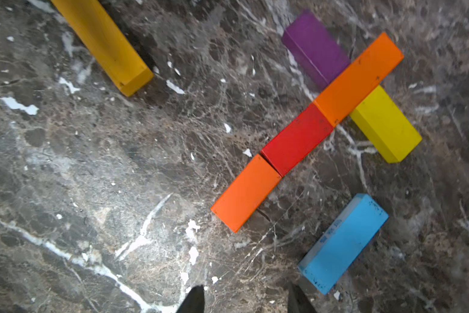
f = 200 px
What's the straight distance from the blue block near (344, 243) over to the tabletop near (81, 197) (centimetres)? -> Roughly 23.5 centimetres.
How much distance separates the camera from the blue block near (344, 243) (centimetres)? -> Roughly 17.7 centimetres.
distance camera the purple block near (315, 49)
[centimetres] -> Roughly 17.8 centimetres.
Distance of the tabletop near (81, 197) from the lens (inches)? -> Roughly 7.1 inches.
